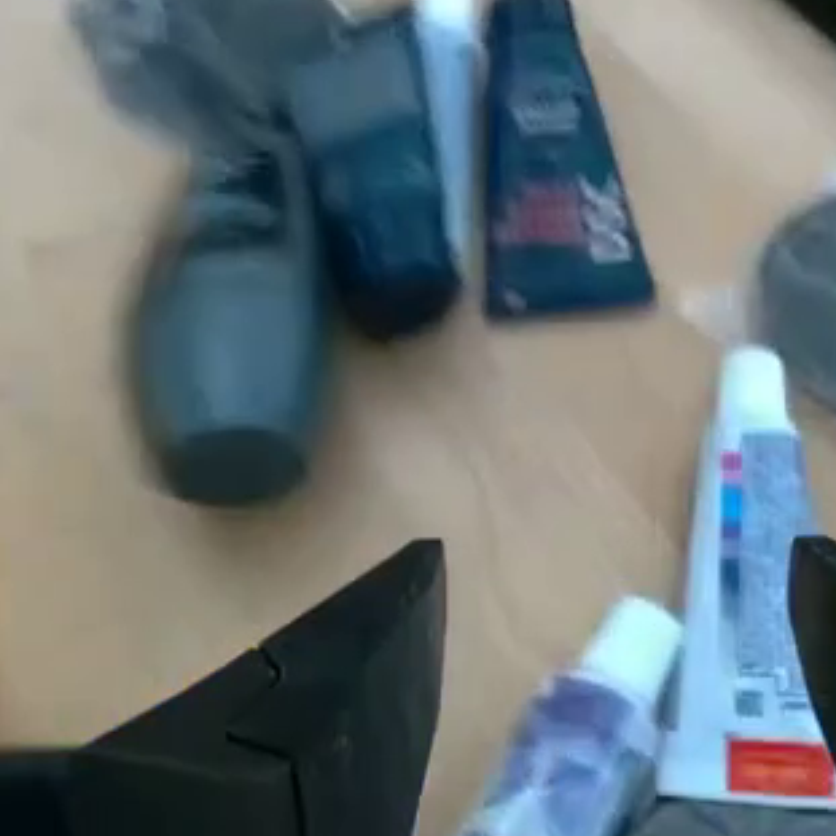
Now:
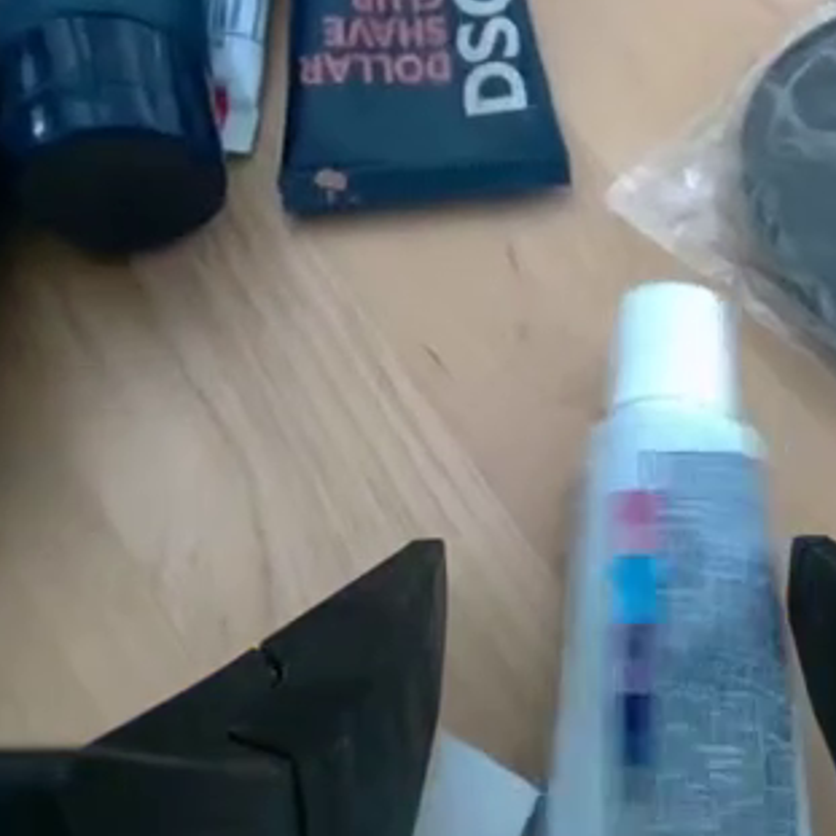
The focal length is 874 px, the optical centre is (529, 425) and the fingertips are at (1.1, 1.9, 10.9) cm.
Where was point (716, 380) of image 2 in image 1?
[776, 398]
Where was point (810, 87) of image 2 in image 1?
[801, 245]
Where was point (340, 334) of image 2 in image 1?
[523, 390]
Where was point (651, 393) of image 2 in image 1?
[740, 404]
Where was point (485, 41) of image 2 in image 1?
[605, 220]
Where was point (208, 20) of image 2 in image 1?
[443, 206]
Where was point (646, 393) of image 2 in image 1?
[737, 404]
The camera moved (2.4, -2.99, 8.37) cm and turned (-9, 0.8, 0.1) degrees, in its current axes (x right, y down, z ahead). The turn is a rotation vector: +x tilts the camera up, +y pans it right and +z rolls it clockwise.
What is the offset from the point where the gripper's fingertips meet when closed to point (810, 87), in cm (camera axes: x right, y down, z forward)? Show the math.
In image 1: (801, 245)
Lens distortion: small
Corrected for the turn = (801, 245) rotated by (9, -0.8, -0.1) degrees = (799, 96)
Disparity in x = 799 - 810 = -11 px
Pixels from centre = 799 - 529 = 270 px
Depth = (focal length × move right - pixels from centre × move ahead) / disparity = (874 × 2.4 - 270 × 8.37) / (-11) = (2097.6 - 2259.9) / (-11) = -162.3 / (-11) = 14.8 cm
Right of the camera = (x - centre x) × depth / focal length = (810 - 529) × 14.8 / 874 = 4.8 cm
Down from the camera = (y - centre y) × depth / focal length = (87 - 425) × 14.8 / 874 = -5.7 cm
From the fingertips = (right, down, depth) - fingertips = (4.8, -5.7, 14.8) - (1.1, 1.9, 10.9) = (3.7, -7.6, 3.9) cm
Between the fingers? no
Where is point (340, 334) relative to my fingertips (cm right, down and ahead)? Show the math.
In image 1: (523, 390)
Lens distortion: small
Corrected for the turn = (523, 390) rotated by (9, -0.8, -0.1) degrees = (510, 250)
Disparity in x = 510 - 340 = 170 px
Pixels from centre = 510 - 529 = -19 px
Depth = (focal length × move right - pixels from centre × move ahead) / disparity = (874 × 2.4 - (-19) × 8.37) / 170 = (2097.6 - (-159.03)) / 170 = 2256.63 / 170 = 13.3 cm
Right of the camera = (x - centre x) × depth / focal length = (340 - 529) × 13.3 / 874 = -2.9 cm
Down from the camera = (y - centre y) × depth / focal length = (334 - 425) × 13.3 / 874 = -1.4 cm
From the fingertips = (right, down, depth) - fingertips = (-2.9, -1.4, 13.3) - (1.1, 1.9, 10.9) = (-4.0, -3.3, 2.4) cm
Between the fingers? no
